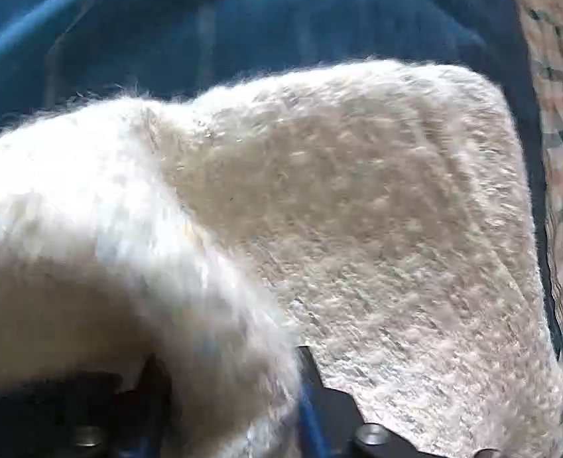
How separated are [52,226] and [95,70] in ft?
0.285

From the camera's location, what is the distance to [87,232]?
0.071 m

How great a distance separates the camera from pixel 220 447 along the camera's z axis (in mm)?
89

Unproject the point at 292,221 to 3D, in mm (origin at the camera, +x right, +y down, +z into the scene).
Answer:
(4, -3, 144)

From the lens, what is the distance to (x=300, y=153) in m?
0.138

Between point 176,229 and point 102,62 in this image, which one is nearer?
point 176,229

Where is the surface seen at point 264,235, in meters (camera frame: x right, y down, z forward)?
(-0.006, 0.002, 0.143)

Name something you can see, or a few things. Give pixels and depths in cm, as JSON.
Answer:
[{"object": "white fleecy garment", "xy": [358, 225], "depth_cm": 15.0}, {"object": "blue printed blanket", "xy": [93, 19], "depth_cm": 12.7}]

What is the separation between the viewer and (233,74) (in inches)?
6.63

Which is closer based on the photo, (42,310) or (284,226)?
(42,310)

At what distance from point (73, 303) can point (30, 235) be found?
0.019 meters

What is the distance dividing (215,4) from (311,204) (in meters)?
0.104

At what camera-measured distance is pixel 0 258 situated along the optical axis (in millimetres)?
66

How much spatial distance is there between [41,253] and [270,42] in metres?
0.157

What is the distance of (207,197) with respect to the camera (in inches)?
5.23

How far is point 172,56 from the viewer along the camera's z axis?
0.491ft

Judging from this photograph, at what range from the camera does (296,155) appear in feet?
0.450

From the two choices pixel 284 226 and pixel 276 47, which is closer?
pixel 284 226
